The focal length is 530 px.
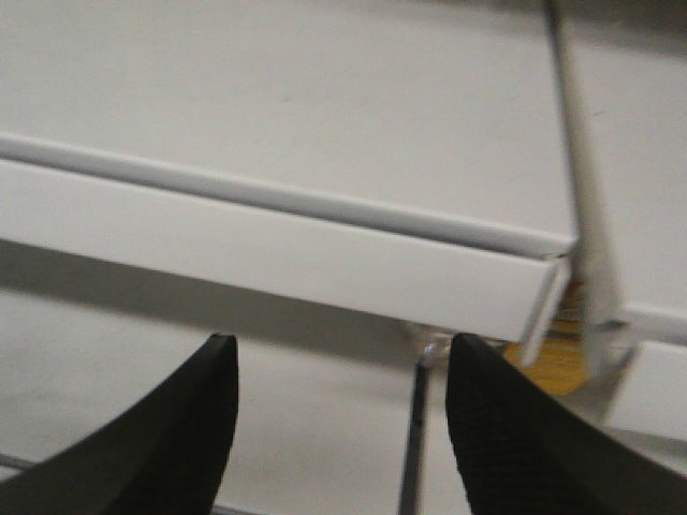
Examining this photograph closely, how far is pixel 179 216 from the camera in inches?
6.87

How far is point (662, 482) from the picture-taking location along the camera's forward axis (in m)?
0.065

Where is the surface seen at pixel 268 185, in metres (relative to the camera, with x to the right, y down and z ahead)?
(-0.024, -0.018, 0.176)

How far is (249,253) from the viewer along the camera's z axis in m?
0.177

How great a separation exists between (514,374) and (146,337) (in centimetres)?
44.1

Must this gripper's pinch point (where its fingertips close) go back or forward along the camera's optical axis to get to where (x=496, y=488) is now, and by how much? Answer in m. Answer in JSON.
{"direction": "back", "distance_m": 0.030}

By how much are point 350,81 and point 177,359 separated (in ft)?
1.084

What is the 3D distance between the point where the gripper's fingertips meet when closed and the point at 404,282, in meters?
0.058

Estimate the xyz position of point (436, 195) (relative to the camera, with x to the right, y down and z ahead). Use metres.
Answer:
(0.032, -0.015, 0.180)

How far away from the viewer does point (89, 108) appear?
7.75 inches

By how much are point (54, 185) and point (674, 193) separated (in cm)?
21.4

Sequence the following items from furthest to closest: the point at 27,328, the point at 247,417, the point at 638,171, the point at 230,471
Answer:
the point at 27,328, the point at 247,417, the point at 230,471, the point at 638,171

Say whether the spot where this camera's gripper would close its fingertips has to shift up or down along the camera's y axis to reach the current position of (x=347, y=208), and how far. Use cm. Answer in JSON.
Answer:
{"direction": "up", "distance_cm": 4.0}

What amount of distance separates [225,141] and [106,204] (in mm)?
45

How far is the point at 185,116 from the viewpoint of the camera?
20.0cm

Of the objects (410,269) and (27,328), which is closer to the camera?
(410,269)

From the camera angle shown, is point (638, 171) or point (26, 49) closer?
point (638, 171)

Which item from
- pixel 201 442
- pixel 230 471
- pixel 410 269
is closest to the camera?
pixel 201 442

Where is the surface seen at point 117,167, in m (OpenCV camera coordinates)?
(-0.075, -0.024, 0.178)

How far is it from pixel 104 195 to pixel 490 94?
6.39 inches

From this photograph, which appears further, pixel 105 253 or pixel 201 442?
pixel 105 253

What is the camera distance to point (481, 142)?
20.7 centimetres

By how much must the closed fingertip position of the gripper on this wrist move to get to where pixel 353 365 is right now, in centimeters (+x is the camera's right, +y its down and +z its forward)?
(1.0, 8.3, 35.8)

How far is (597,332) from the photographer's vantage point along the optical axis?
0.531 ft

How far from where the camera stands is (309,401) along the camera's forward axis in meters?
0.449

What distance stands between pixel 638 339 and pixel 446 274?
5.6 centimetres

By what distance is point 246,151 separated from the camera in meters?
0.187
